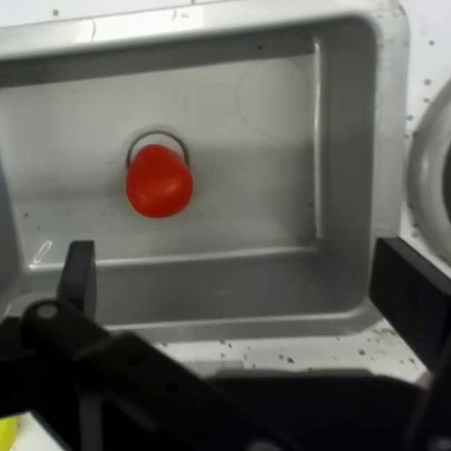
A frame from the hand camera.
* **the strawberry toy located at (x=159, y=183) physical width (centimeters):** 4
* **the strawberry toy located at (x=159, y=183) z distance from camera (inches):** 12
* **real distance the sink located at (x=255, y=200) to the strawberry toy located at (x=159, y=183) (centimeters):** 8
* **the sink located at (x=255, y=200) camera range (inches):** 14
